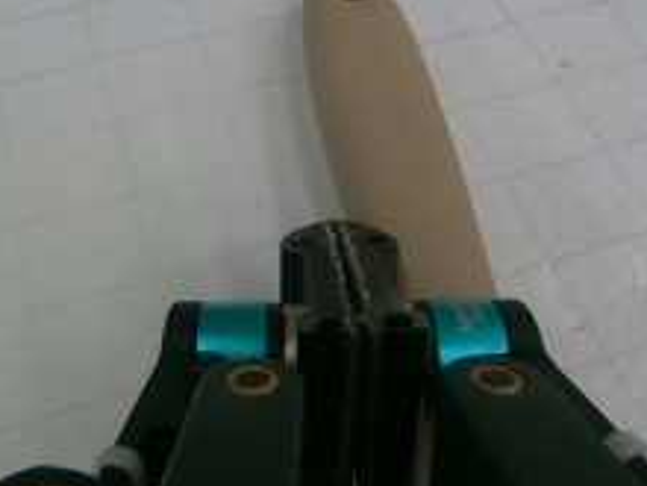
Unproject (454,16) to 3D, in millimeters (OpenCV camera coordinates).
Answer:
(31, -54, 156)

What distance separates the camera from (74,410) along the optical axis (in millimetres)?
104

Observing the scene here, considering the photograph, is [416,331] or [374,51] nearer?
[416,331]

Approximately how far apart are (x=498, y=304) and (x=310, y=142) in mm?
67

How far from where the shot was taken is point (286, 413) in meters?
0.061

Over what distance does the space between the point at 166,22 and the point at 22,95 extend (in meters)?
0.038

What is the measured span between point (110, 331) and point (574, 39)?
0.122m

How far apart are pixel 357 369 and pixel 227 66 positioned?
93 millimetres

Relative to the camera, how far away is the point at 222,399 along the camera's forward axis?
0.063 meters

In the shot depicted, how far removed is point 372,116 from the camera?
0.344ft

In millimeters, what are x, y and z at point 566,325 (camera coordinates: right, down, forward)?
(43, 15, 117)

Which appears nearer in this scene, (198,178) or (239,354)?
(239,354)

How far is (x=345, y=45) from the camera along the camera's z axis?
0.114 meters

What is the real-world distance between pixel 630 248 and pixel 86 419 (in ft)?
0.341

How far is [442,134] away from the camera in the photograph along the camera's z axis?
10.6 centimetres

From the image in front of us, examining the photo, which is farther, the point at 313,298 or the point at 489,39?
the point at 489,39

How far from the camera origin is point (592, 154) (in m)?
0.137

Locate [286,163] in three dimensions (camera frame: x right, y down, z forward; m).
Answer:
(-0.008, -0.016, 0.132)

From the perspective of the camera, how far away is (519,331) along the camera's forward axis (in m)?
0.077

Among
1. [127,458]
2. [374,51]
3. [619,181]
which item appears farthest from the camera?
[619,181]

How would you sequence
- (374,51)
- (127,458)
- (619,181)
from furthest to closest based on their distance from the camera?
(619,181) > (374,51) > (127,458)

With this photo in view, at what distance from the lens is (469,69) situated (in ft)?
0.485
